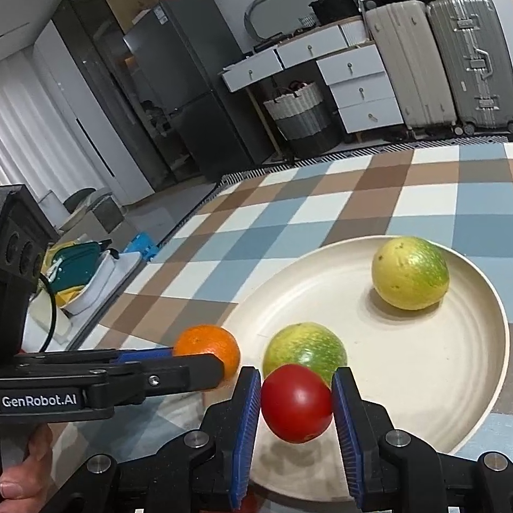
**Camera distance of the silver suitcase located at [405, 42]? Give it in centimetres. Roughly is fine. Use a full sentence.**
From the viewpoint of this photo, the silver suitcase located at [405, 42] is 116 cm away.

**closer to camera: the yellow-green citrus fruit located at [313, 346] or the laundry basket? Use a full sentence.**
For the yellow-green citrus fruit located at [313, 346] versus the laundry basket, closer to the camera is the yellow-green citrus fruit.

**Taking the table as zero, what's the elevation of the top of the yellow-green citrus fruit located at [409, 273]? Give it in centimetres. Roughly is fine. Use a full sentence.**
The top of the yellow-green citrus fruit located at [409, 273] is 5 cm above the table.

